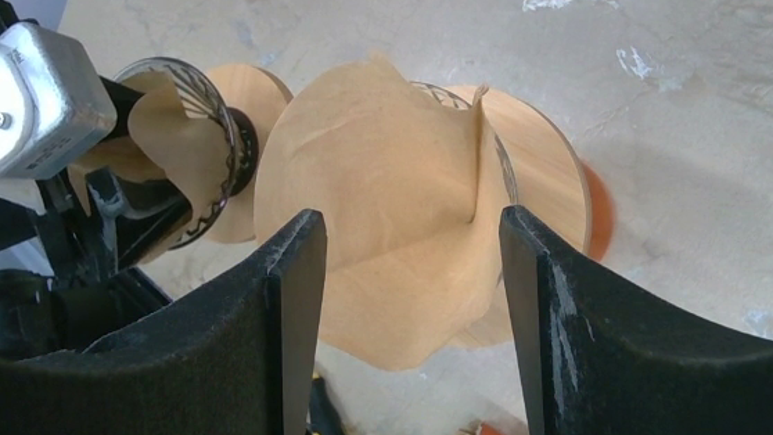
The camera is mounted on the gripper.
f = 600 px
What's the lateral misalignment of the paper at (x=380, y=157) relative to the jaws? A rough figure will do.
Left 8 millimetres
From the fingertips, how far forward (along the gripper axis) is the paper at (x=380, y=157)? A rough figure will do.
59 millimetres
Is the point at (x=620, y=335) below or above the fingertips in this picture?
Below
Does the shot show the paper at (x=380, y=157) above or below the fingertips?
Above
